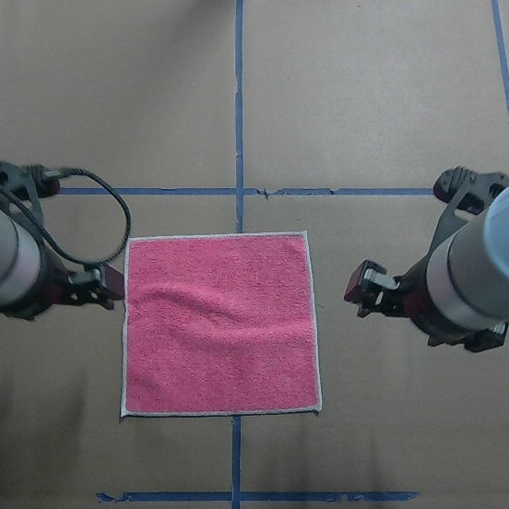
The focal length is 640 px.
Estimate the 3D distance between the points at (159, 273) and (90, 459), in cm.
24.7
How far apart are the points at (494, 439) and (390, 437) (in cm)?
12.7
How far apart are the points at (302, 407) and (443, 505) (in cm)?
19.9
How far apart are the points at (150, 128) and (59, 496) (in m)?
0.509
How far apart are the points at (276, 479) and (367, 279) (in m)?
0.317
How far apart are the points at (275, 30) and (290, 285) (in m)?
0.414
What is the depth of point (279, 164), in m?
0.913
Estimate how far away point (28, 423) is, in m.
0.786
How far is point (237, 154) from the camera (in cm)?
92.3
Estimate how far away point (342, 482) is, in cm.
76.3
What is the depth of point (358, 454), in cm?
77.7
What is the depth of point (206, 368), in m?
0.808
